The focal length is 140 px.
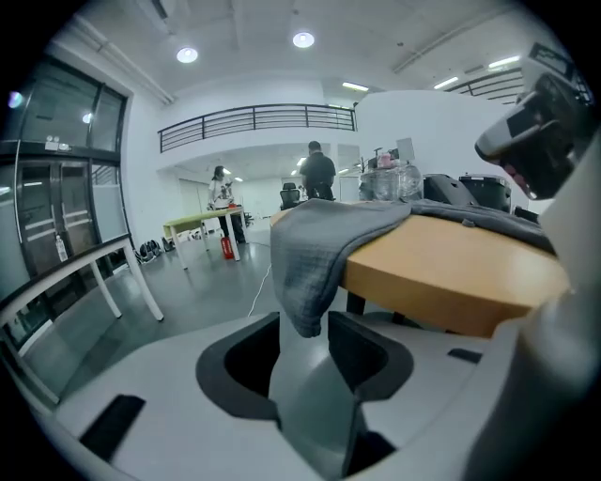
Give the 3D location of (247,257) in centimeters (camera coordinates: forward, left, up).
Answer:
(209.8, 85.9, -24.1)

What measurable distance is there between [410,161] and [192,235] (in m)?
6.706

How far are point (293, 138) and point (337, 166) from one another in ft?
4.872

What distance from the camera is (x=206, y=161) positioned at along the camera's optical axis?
355.6 centimetres

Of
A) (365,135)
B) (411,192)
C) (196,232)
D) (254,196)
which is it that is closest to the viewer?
(411,192)

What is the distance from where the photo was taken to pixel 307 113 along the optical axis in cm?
329.2

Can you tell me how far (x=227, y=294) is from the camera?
1.234 metres

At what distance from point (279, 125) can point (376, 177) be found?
359.5cm

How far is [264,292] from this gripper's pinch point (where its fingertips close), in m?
1.255

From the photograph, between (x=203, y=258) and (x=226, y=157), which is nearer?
(x=203, y=258)

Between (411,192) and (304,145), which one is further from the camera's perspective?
(304,145)

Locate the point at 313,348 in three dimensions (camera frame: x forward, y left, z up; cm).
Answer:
(70.2, -5.6, -60.5)

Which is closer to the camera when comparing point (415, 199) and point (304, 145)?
point (415, 199)

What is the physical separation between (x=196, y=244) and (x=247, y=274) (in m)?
2.822

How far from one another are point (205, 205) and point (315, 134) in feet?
19.482

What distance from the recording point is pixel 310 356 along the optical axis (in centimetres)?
65.2

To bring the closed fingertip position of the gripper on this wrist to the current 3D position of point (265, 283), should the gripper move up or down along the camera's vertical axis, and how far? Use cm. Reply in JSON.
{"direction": "down", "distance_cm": 36.3}

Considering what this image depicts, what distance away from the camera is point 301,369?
585mm

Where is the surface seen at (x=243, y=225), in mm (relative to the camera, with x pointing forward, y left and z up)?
(2698, 1186, 326)

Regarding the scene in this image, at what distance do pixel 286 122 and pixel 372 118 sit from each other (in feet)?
7.613

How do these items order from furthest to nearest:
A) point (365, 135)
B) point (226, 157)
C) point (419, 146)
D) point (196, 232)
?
point (196, 232) → point (226, 157) → point (365, 135) → point (419, 146)

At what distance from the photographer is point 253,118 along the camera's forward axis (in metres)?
3.100

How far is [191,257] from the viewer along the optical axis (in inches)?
91.76

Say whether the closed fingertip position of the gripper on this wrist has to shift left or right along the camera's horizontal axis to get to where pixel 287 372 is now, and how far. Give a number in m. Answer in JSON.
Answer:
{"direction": "left", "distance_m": 0.088}

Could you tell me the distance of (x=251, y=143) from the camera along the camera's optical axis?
126.92 inches

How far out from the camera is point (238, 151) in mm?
3421

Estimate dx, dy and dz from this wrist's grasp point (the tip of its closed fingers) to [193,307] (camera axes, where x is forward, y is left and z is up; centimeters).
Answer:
(93.7, 100.9, -54.7)
